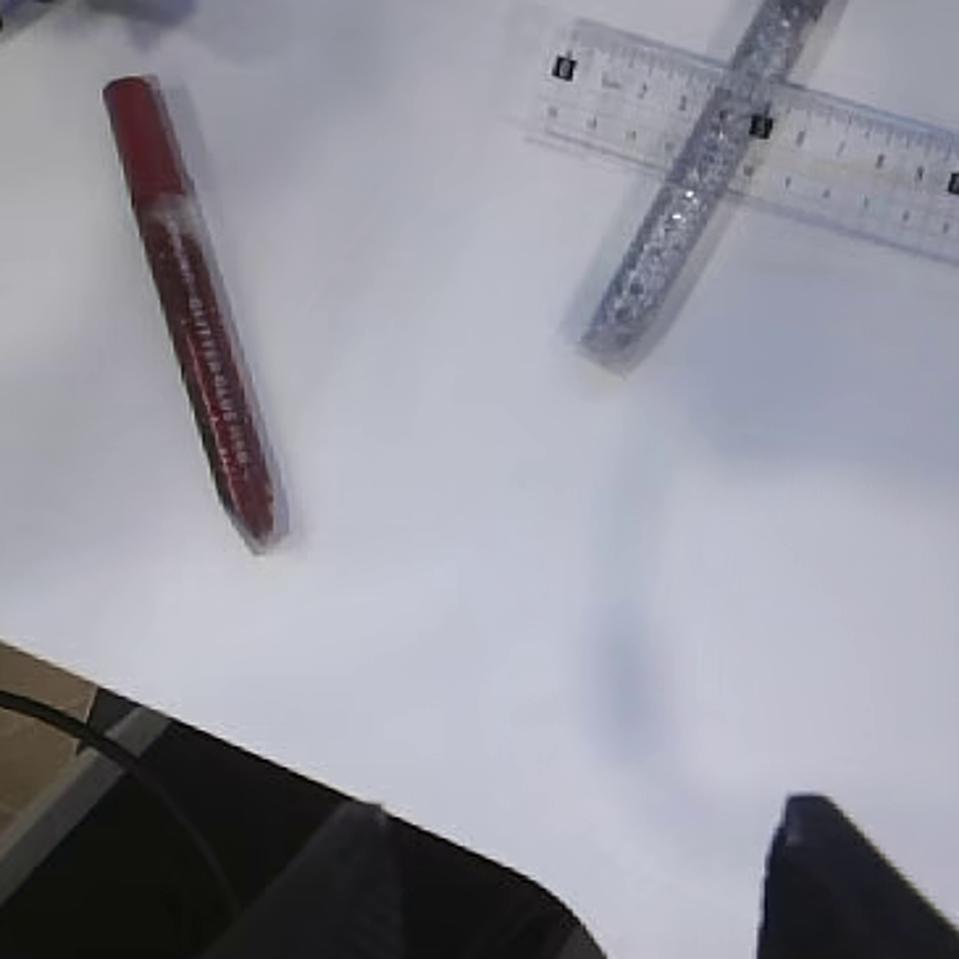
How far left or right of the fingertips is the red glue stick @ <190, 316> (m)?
left 0.097
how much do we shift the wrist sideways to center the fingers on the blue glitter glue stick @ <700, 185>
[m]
right 0.037
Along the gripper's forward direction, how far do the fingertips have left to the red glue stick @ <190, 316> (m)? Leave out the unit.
0.244
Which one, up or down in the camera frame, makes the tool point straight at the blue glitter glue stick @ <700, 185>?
up
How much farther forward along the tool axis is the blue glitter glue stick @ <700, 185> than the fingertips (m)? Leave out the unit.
0.236
